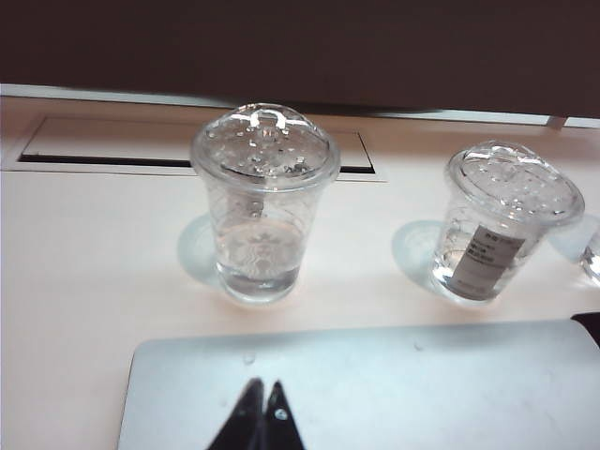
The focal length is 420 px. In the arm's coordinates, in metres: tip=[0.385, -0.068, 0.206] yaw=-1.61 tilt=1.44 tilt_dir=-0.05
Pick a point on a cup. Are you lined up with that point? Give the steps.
Cup: at (263, 201)
Going straight down, the gripper lands: below the picture
Offset right in the picture ≈ -0.015 m
Offset up in the picture ≈ 0.159 m
Picture right, in the arm's axes = (cos(yaw), sin(yaw)) = (cos(-1.61), sin(-1.61)) = (-0.039, -0.999)
Picture up, in the arm's axes = (-sin(yaw), cos(yaw)) = (0.999, -0.039)
Move = offset right × picture right + offset up × picture up = -0.015 × (-0.039, -0.999) + 0.159 × (0.999, -0.039) = (0.159, 0.009) m
Goal = tip + move = (0.385, -0.068) + (0.159, 0.009) = (0.544, -0.059) m
Length of the move = √(0.159² + 0.009²) = 0.159 m
Lined up (within 0.02 m)? 0.159 ≥ 0.02, so no
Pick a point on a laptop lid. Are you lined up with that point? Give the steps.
Laptop lid: at (375, 384)
Going straight down, the gripper lands: below the picture
Offset right in the picture ≈ 0.064 m
Offset up in the picture ≈ 0.104 m
Picture right, in the arm's axes = (cos(yaw), sin(yaw)) = (cos(-1.61), sin(-1.61)) = (-0.039, -0.999)
Picture up, in the arm's axes = (-sin(yaw), cos(yaw)) = (0.999, -0.039)
Move = offset right × picture right + offset up × picture up = 0.064 × (-0.039, -0.999) + 0.104 × (0.999, -0.039) = (0.101, -0.068) m
Goal = tip + move = (0.385, -0.068) + (0.101, -0.068) = (0.486, -0.136) m
Length of the move = √(0.101² + (-0.068)²) = 0.122 m
Lined up (within 0.02 m)? 0.122 ≥ 0.02, so no
